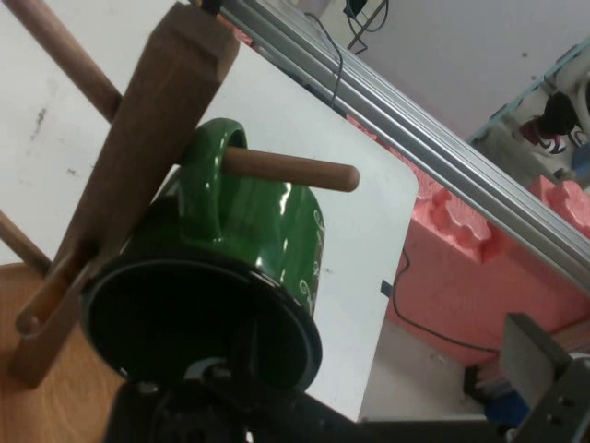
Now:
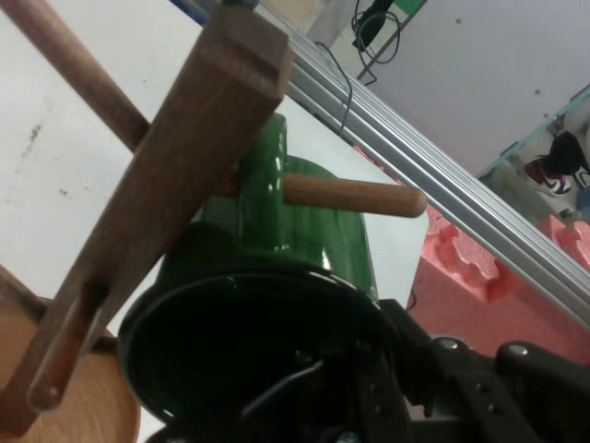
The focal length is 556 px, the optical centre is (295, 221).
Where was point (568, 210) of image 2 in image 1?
[562, 170]
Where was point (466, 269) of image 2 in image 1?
[458, 232]
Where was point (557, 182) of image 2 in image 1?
[552, 142]
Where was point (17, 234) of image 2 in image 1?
[32, 213]
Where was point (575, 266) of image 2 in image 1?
[564, 224]
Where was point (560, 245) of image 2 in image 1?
[549, 204]
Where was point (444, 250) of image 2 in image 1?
[438, 214]
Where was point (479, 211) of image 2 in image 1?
[470, 175]
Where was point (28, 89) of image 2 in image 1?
[31, 75]
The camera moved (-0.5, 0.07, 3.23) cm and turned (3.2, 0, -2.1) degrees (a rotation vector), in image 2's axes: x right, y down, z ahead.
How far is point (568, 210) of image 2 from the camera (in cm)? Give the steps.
Match in image 1: (562, 170)
Lens distortion: small
Corrected for the turn = (562, 170) rotated by (-3.2, 0, 2.1) degrees = (562, 211)
Shift in x = 562 − 568 = -6 px, too small to triangulate
Estimated depth ≈ 227.0 cm
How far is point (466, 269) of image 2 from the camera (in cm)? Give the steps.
Match in image 1: (458, 232)
Lens distortion: small
Corrected for the turn = (458, 232) rotated by (-3.2, 0, 2.1) degrees = (457, 269)
Shift in x = 457 − 466 = -9 px, too small to triangulate
Estimated depth ≈ 110.3 cm
